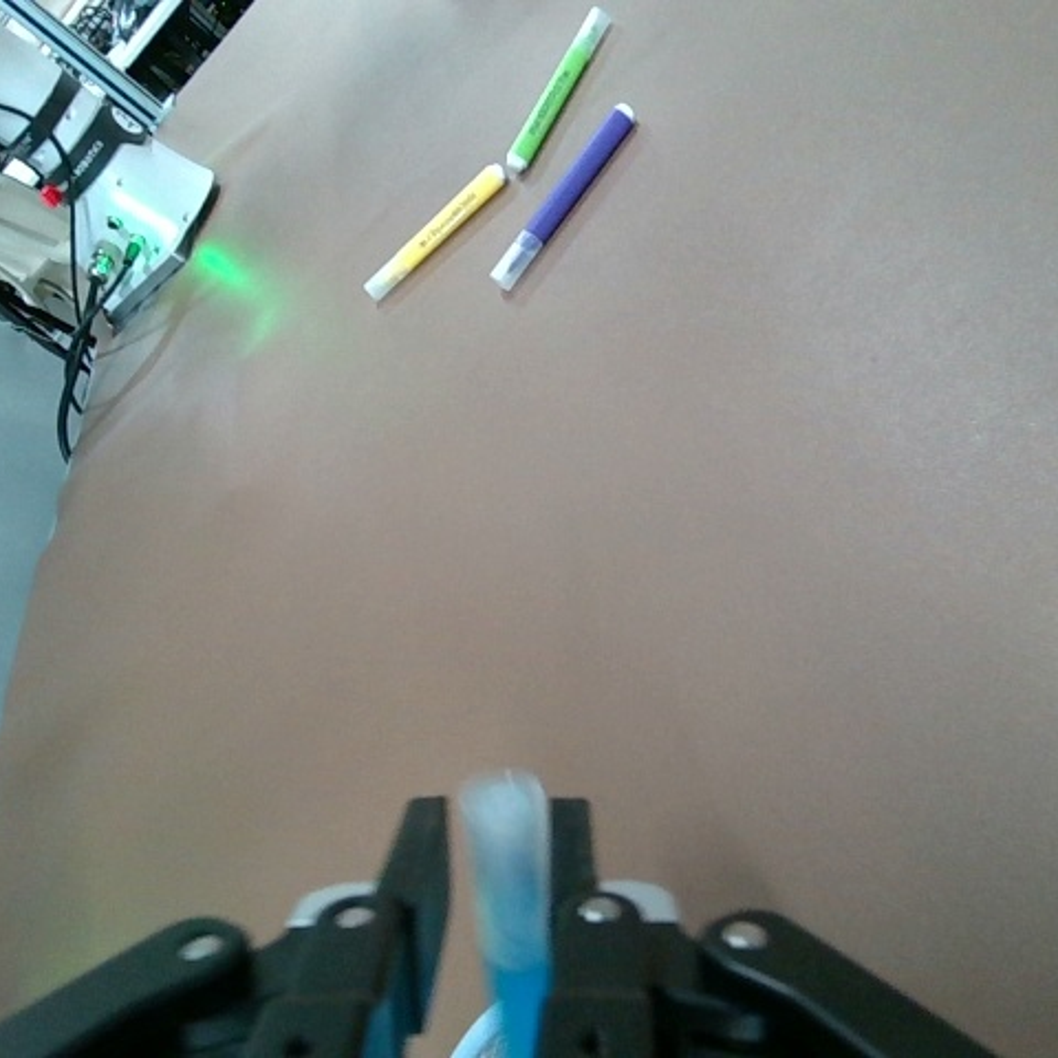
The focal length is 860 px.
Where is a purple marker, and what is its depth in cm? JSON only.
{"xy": [569, 192], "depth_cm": 52.0}
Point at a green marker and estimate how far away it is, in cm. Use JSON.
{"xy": [574, 65], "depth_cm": 58.5}
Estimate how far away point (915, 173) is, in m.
0.366
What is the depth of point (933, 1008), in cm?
23.3
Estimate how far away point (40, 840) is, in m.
0.609
